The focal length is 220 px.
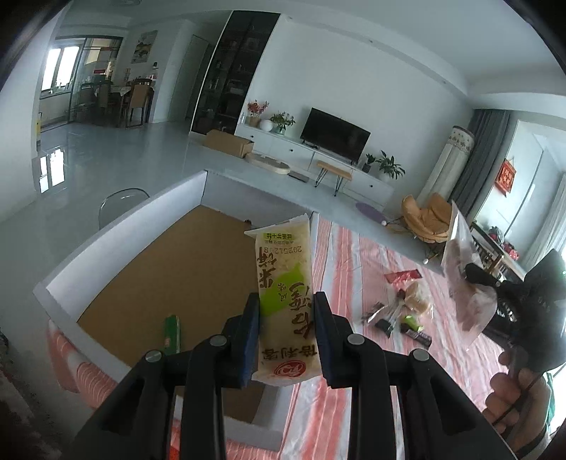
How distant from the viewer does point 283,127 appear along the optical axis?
276.6 cm

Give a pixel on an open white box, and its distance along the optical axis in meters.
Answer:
(117, 226), 0.250 meters

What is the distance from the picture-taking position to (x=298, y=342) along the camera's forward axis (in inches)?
4.14

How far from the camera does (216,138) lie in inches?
102.12

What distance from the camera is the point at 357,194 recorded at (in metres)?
2.843

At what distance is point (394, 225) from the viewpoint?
8.028ft

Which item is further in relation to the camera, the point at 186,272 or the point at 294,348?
the point at 186,272

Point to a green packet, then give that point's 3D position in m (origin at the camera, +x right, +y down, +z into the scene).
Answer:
[172,334], at (-0.146, 0.118, 0.237)

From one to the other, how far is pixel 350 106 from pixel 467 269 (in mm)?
3055

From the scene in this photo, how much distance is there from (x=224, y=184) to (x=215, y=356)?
0.481m

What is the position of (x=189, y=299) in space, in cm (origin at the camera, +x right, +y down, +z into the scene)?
(-15.1, 8.7, 30.9)

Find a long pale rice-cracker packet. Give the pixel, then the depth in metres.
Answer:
(285,280), 0.113 metres

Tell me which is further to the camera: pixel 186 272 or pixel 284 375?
pixel 186 272

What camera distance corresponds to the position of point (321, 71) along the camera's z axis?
227.1 centimetres

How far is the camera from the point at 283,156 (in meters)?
2.828

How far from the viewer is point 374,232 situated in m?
2.210

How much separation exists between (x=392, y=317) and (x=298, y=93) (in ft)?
9.997

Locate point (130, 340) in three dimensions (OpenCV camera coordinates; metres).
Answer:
(-0.207, 0.129, 0.213)

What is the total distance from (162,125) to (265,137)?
212.7 centimetres

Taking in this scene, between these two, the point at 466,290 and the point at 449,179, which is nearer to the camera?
the point at 466,290
